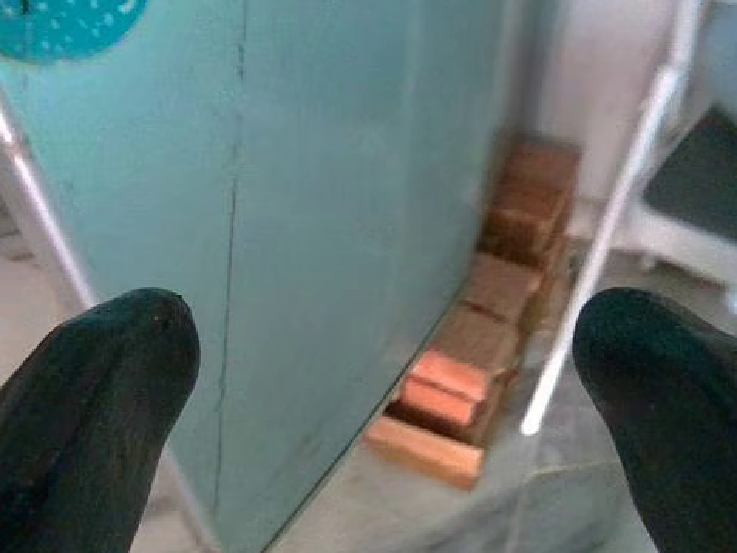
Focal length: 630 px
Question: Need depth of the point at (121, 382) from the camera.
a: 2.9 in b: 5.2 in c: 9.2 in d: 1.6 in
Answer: a

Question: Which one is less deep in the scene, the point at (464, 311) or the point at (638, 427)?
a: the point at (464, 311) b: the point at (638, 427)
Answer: b

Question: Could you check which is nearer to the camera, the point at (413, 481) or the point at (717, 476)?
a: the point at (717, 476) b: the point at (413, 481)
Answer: a

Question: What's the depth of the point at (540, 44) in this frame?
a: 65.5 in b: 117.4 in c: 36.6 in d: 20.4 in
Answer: c

